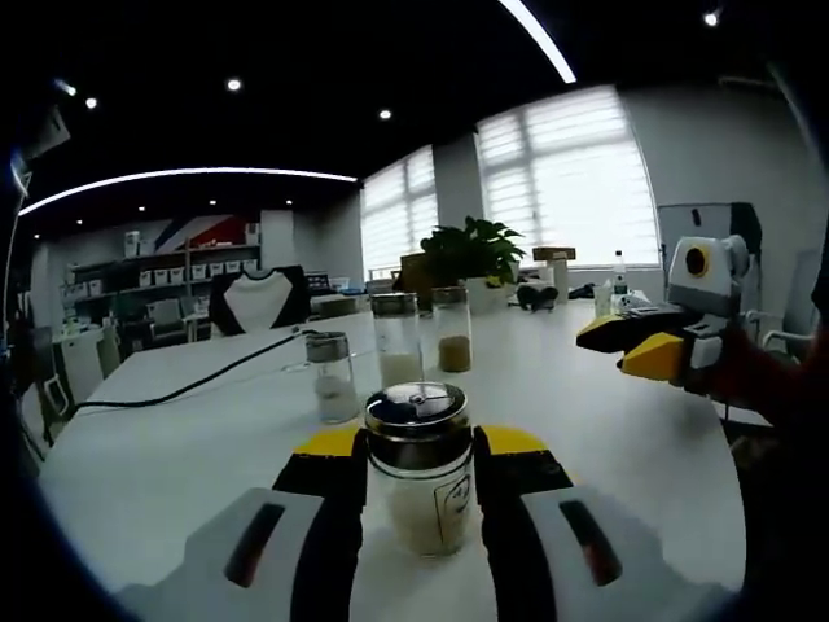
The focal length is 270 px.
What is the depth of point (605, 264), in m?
1.957
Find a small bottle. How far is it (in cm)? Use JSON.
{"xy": [327, 349], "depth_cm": 25.5}
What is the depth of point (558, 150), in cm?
204.8
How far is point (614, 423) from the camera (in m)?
0.192
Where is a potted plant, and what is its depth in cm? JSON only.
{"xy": [476, 253], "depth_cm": 96.2}
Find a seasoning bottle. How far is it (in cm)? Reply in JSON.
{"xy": [450, 303], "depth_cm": 38.4}
